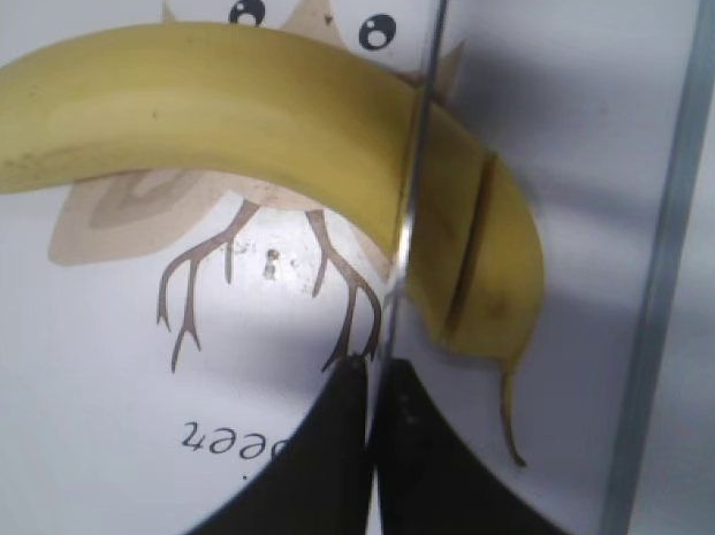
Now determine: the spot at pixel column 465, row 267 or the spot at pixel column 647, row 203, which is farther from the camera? The spot at pixel column 647, row 203 is the farther one.
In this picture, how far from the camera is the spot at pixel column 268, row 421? 18 cm.
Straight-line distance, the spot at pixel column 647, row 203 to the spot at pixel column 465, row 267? Just about 6 cm.
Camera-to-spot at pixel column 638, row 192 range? The camera is 16 cm from the spot at pixel column 638, row 192.
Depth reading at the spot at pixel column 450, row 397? The spot at pixel column 450, row 397 sits about 17 cm away.
